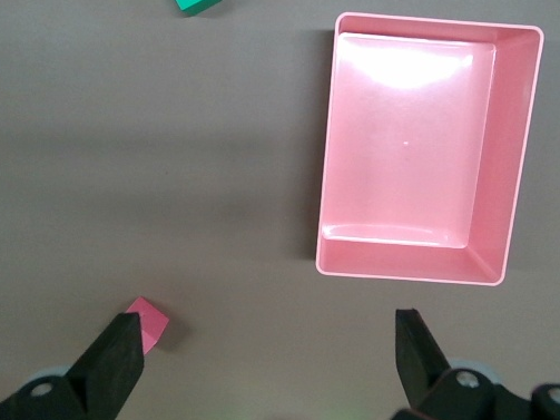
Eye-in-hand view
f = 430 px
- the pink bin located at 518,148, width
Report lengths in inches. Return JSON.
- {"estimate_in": 10.0}
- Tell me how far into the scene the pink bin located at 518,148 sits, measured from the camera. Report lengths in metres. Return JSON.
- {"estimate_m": 0.521}
